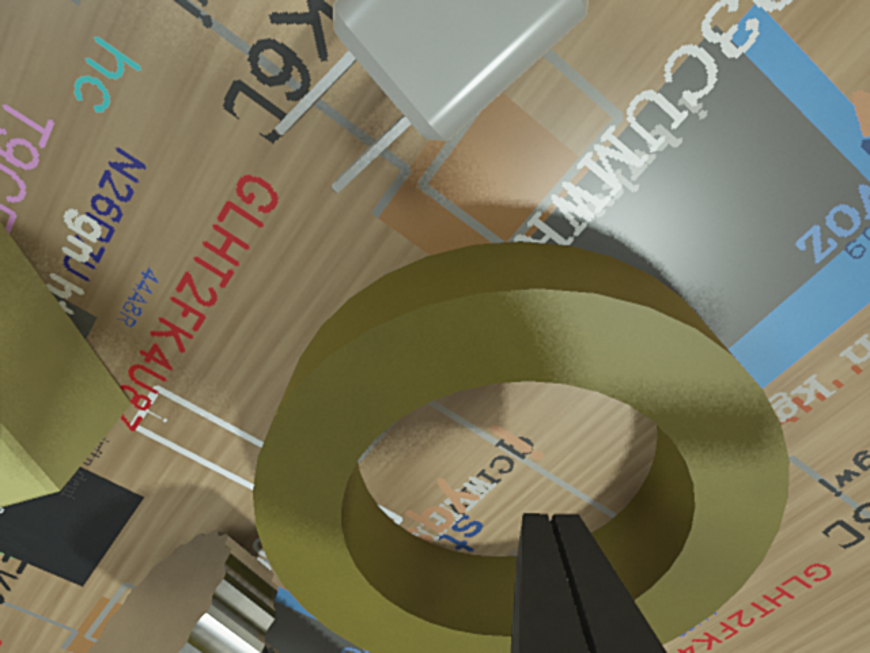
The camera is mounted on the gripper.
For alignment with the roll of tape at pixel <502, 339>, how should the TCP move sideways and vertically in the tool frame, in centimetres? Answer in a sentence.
Shift it 1.0 cm to the left and 4.1 cm up.
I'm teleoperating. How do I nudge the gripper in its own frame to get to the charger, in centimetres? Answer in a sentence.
I'd say 2.2 cm to the left, 8.6 cm up and 0.9 cm forward.
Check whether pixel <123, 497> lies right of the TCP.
no
